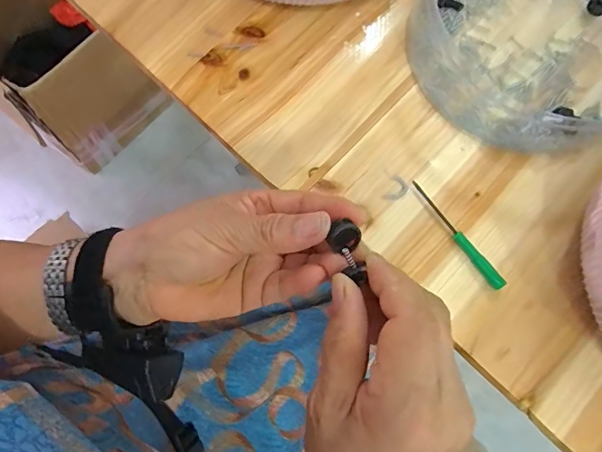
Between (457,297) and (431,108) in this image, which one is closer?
(457,297)

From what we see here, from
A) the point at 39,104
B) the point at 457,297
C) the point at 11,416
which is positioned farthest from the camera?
the point at 39,104

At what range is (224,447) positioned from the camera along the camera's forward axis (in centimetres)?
40.6

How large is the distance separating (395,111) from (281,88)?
0.094 metres

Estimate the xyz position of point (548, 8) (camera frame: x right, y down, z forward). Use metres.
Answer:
(0.211, -0.187, 0.407)

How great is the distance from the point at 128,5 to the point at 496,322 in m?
0.387

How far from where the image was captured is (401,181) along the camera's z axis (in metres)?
0.349

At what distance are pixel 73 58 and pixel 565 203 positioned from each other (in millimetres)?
786

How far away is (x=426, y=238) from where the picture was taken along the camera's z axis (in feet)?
1.116

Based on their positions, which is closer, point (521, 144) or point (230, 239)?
point (230, 239)

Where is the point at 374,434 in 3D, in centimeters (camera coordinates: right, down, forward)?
(2.8, 8.3, 17.3)

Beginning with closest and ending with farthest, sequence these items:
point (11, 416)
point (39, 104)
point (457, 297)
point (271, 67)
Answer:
point (11, 416) → point (457, 297) → point (271, 67) → point (39, 104)

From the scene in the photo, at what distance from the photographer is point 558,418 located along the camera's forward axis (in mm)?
316

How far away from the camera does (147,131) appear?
3.913 feet

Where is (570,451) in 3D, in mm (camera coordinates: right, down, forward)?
(183, 155, 313)

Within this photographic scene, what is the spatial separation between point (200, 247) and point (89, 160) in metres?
0.951

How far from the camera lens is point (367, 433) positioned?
17.5cm

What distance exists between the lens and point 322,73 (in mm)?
369

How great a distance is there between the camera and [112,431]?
1.012 ft

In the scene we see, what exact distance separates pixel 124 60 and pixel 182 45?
21.26 inches

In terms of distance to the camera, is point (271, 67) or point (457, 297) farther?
point (271, 67)

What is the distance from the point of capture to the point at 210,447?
391 millimetres
